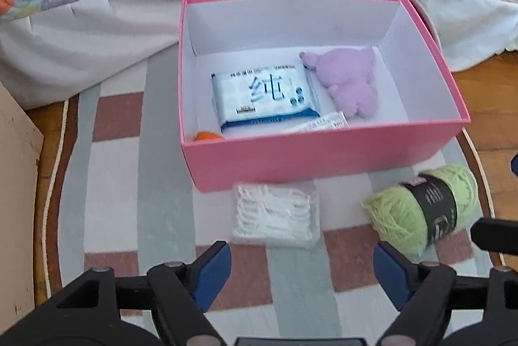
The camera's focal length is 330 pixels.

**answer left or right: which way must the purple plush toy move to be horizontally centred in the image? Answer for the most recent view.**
left

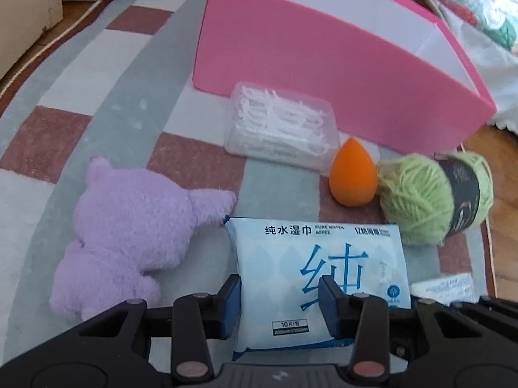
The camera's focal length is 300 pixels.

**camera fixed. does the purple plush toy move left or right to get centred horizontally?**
right

